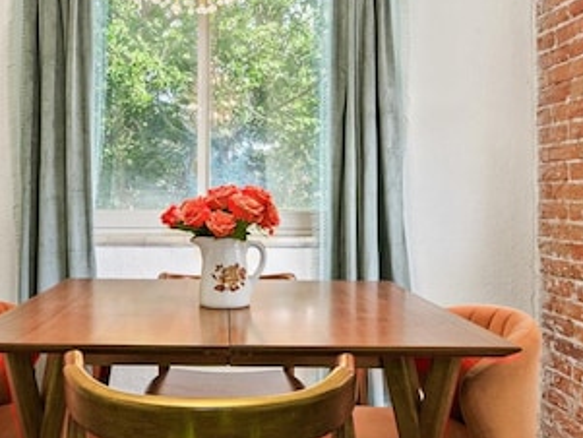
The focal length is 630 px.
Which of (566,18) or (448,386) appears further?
(566,18)

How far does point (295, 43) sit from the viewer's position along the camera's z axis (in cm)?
282

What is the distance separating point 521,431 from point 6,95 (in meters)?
2.31

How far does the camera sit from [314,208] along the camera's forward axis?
282 cm

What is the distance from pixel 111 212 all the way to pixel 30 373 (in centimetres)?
150

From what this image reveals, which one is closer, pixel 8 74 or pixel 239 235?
pixel 239 235

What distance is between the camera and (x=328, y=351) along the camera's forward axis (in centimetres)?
132

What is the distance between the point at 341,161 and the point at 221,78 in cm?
66

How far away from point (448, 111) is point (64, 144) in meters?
1.67

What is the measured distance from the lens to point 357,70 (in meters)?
2.67

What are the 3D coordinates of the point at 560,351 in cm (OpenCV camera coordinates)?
(102, 50, 267)

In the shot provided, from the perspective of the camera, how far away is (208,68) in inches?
110

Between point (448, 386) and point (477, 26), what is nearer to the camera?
point (448, 386)

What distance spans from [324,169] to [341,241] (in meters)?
0.31

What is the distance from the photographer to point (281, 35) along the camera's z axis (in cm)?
281

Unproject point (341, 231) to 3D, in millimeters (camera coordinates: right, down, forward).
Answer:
(197, 47, 2694)

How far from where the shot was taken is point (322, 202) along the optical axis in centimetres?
273

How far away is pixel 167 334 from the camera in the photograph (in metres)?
1.38

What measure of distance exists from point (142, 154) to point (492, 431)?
1879mm

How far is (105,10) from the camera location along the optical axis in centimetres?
265

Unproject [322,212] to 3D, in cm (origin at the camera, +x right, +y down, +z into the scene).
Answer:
(12, -3, 273)
